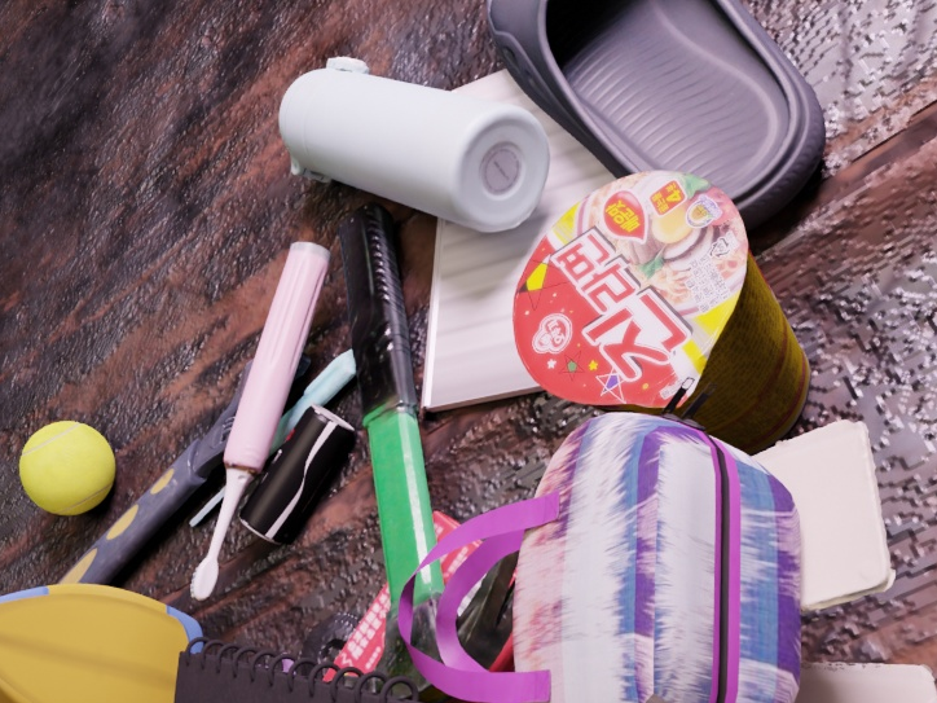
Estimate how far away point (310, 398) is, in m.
0.726
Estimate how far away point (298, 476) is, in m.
0.678
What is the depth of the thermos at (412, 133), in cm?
68.8
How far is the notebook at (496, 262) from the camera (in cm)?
64.6
